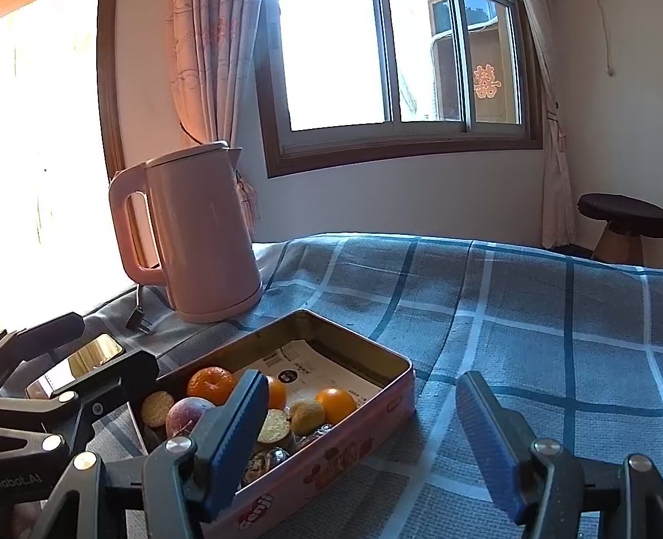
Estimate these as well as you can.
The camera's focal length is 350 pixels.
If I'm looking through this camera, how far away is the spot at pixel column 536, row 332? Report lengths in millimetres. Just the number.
315

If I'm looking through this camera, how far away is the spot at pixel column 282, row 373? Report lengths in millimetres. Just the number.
326

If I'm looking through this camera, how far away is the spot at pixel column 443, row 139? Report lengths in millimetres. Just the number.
1548

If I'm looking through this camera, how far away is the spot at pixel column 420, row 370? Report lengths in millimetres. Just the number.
305

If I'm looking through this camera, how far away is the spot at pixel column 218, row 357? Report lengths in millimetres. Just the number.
299

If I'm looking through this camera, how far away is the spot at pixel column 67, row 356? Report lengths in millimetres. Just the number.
374

